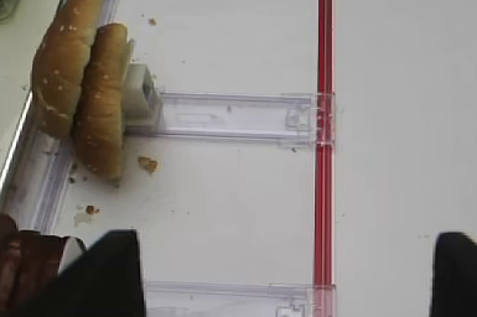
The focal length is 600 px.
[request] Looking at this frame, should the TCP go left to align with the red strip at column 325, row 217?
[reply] no
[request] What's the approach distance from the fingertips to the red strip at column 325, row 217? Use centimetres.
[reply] around 21.2 cm
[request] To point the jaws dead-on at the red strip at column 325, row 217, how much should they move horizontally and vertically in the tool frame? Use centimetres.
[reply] right: 2.3 cm, down: 11.7 cm
